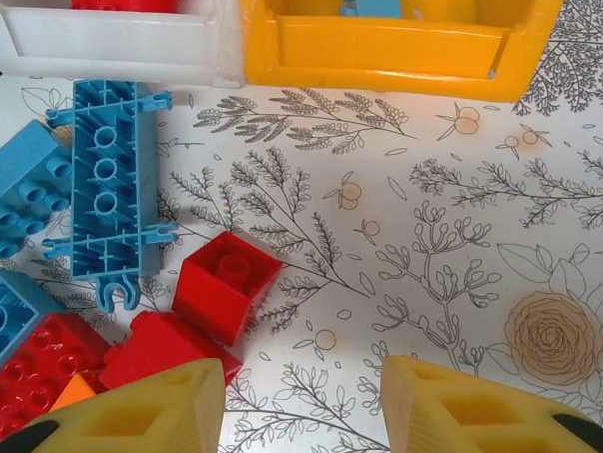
In the actual world, the point at <1, 111> is how far from the small red brick @ <226, 285> in cm? A rough figure will do. Spell it out.

Seventeen centimetres.

In the actual world, the long blue plate @ <106, 192> is how far from the point at <355, 358> in cm? A rough figure will do. Spell it out.

Thirteen centimetres.

In the actual world, the point at <561, 114> is how far from the point at <246, 241> in cm? A rough figure will do. Spell it out.

Seventeen centimetres.

In the actual world, the point at <522, 127> is how far from the point at <124, 157> in cm? A rough figure will do. Spell it out.

Nineteen centimetres.

